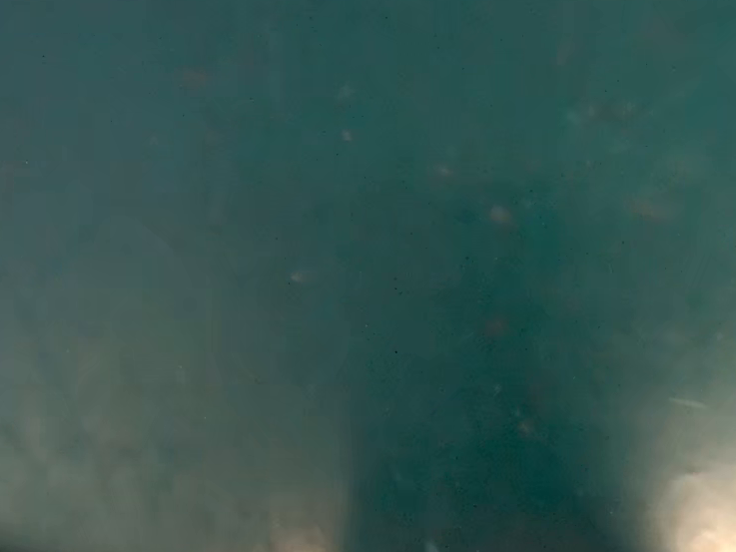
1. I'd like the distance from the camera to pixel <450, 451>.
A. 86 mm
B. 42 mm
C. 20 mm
A
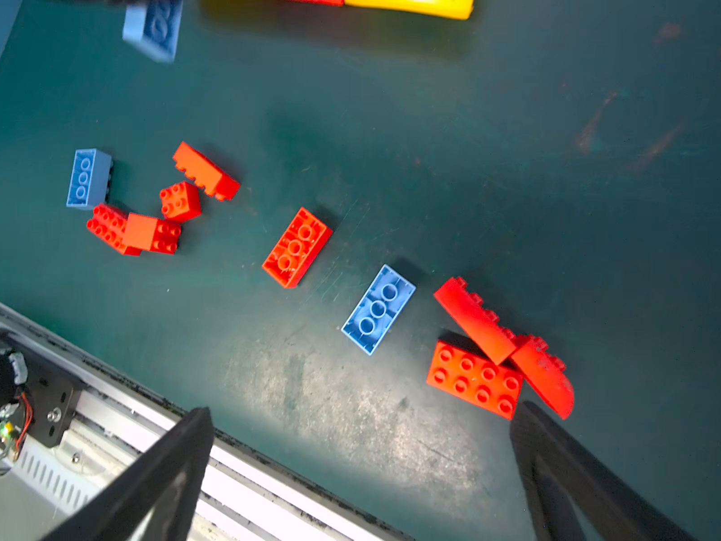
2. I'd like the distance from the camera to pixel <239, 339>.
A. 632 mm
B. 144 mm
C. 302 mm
C
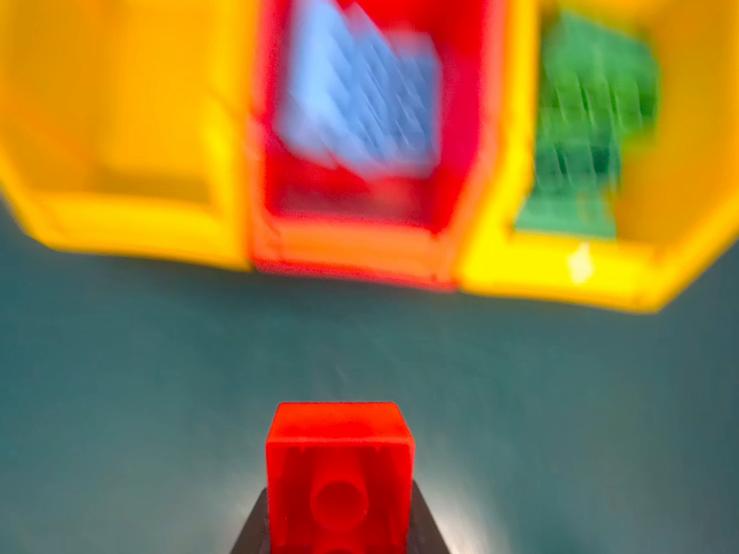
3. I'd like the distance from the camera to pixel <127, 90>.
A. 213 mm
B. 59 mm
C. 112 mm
A
